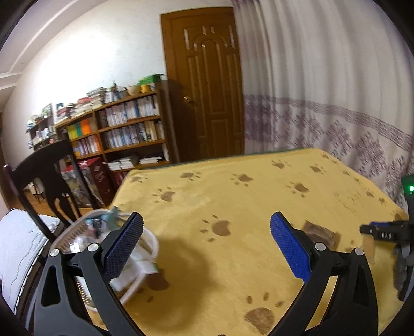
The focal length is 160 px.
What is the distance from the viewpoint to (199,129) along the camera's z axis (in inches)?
69.82

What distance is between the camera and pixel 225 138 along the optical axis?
72.09 inches

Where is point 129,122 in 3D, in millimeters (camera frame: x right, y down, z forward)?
(-801, -490, 1495)

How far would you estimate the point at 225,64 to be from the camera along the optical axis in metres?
1.46

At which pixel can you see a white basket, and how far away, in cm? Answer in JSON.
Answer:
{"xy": [152, 241], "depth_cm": 21.2}

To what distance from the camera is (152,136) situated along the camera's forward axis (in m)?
1.59

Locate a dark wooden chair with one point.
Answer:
(49, 181)

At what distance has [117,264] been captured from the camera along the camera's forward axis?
2.62 inches

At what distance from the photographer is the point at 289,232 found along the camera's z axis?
0.262 ft

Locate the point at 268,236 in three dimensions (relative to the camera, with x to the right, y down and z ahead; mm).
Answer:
(120, 128, 265)

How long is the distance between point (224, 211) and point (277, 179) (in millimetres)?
200

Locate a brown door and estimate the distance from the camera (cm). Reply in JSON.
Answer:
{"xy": [207, 85], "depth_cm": 156.5}

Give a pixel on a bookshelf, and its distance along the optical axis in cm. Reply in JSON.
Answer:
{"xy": [124, 129], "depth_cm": 156.6}

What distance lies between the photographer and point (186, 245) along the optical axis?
0.889 ft

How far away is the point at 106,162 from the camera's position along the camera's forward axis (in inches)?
64.87

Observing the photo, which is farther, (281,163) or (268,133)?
(268,133)

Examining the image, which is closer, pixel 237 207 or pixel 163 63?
pixel 237 207

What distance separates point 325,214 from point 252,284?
23.3 cm

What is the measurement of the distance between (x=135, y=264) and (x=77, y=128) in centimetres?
217.5

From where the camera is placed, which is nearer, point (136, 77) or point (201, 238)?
point (201, 238)

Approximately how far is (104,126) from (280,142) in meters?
1.82

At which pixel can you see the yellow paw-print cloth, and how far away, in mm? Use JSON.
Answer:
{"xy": [233, 196], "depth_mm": 387}

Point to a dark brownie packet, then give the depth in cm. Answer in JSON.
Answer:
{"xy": [322, 232], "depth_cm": 21.9}
